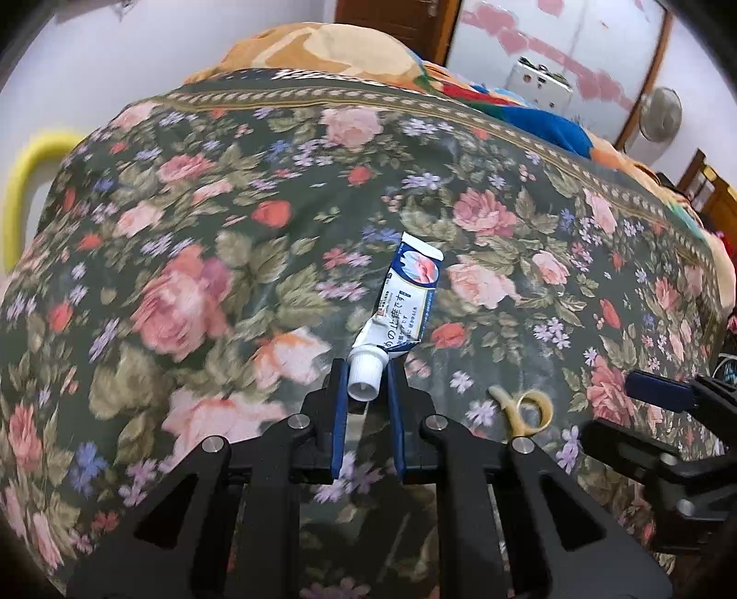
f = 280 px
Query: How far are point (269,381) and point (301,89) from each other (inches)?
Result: approximately 11.4 in
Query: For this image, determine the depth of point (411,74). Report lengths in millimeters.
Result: approximately 296 mm
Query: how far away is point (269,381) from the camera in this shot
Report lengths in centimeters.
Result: approximately 12.0 cm
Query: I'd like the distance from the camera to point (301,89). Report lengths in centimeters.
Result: approximately 23.9 cm
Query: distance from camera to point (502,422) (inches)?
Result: approximately 4.7 in
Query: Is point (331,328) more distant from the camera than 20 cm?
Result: no
